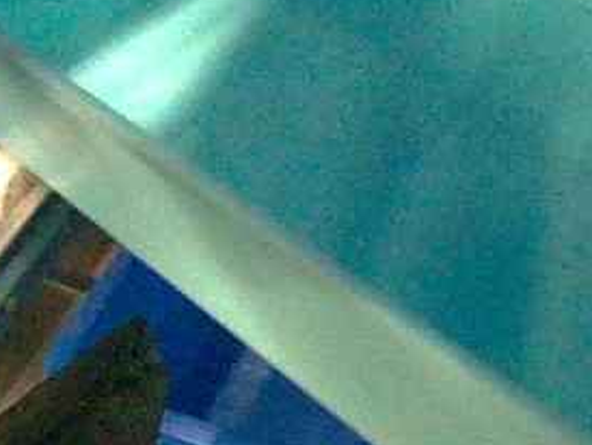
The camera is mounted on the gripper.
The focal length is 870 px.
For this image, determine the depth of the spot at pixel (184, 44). approximately 38.9 cm
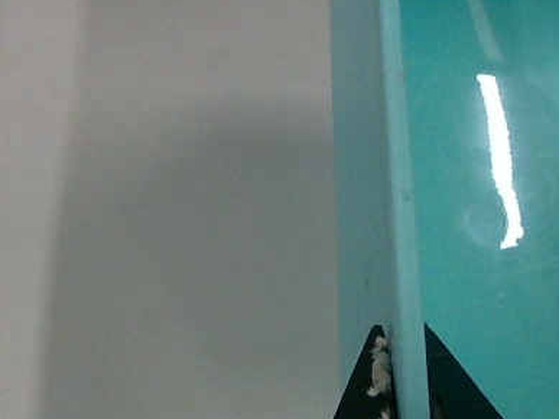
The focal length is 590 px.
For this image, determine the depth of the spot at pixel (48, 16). approximately 31.9 cm
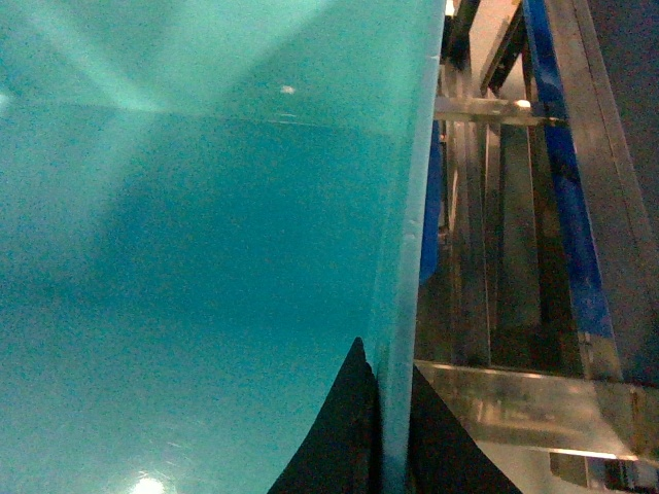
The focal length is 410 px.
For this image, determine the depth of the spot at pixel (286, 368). approximately 17.3 cm
